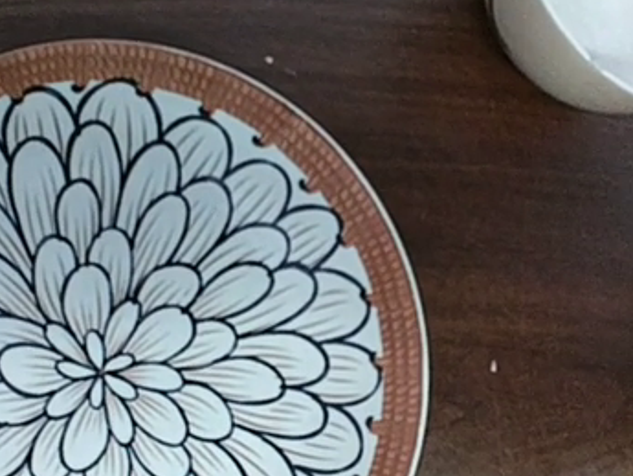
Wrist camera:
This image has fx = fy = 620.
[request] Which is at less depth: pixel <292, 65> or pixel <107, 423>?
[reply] Pixel <107, 423>
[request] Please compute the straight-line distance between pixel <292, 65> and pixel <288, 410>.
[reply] 131 millimetres
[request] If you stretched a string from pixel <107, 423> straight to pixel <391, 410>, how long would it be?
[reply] 94 millimetres
